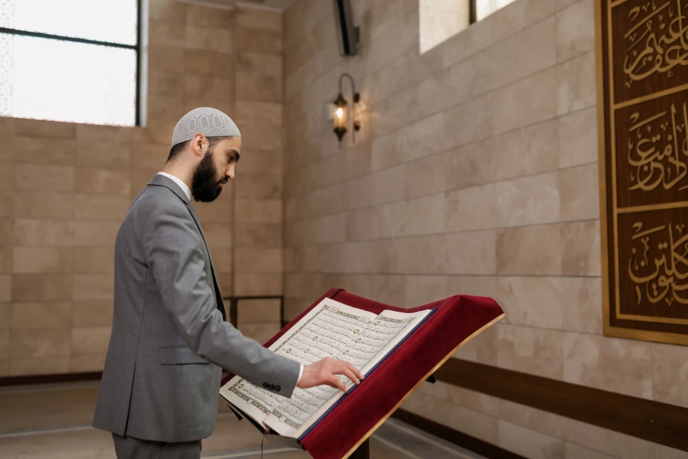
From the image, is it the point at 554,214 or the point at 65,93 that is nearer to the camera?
the point at 554,214

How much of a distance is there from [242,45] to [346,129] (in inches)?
94.1

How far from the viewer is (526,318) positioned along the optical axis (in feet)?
12.5

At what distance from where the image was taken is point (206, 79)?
768cm

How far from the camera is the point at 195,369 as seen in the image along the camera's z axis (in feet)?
5.42

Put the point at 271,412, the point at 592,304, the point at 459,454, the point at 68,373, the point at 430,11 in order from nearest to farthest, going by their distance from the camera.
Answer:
the point at 271,412 < the point at 592,304 < the point at 459,454 < the point at 430,11 < the point at 68,373

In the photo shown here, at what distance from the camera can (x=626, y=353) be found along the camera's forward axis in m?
3.12

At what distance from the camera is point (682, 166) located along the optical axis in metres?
2.87

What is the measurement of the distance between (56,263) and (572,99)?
222 inches

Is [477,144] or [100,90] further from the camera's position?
[100,90]

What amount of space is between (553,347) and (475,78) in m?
1.84

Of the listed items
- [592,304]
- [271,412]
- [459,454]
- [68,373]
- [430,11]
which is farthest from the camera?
[68,373]

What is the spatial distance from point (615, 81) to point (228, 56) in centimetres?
554

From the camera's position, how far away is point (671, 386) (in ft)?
9.45

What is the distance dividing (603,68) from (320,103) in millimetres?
3932

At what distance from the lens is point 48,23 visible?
7215 mm

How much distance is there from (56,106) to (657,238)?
6425 millimetres

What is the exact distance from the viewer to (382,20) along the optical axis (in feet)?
18.0

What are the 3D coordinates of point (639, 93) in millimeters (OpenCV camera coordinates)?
(1412, -652, 3072)

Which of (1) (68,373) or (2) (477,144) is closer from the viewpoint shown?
(2) (477,144)

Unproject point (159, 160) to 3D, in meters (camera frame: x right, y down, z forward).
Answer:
(-2.12, -0.80, 7.40)

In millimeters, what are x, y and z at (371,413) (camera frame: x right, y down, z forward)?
(64, 431, 1503)

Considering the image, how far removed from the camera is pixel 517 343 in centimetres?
389
